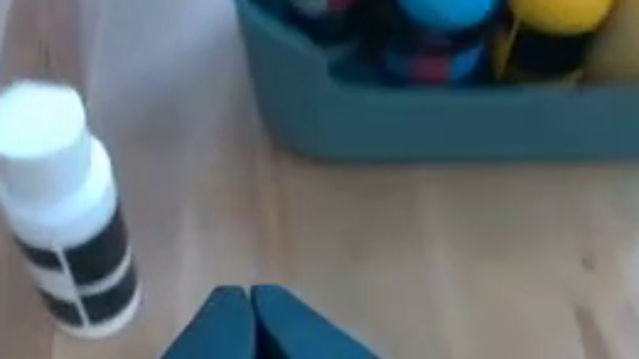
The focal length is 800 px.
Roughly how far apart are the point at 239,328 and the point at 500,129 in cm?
22.4

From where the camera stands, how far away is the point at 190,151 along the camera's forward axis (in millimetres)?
322

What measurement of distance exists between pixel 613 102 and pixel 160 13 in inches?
7.85

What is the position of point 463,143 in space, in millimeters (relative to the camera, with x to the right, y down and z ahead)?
(51, -13, 306)

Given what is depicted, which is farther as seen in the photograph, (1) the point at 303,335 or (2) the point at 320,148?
(2) the point at 320,148

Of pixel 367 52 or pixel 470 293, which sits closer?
pixel 470 293

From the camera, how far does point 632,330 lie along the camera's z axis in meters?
0.287

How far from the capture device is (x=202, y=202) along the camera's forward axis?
12.10 inches

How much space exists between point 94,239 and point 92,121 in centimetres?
11.9

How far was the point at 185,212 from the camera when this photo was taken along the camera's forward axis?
304 mm

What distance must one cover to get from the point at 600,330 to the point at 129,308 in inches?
6.28

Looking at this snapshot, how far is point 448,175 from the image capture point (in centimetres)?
32.3

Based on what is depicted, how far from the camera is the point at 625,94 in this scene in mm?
281

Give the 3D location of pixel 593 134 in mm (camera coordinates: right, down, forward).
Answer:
(96, -16, 304)

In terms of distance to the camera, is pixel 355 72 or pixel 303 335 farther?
pixel 355 72

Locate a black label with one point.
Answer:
(101,259)

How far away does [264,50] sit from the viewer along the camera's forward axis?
26.9 cm

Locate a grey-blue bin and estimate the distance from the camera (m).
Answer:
(539, 116), 0.291 m

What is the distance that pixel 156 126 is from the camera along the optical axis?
0.329m
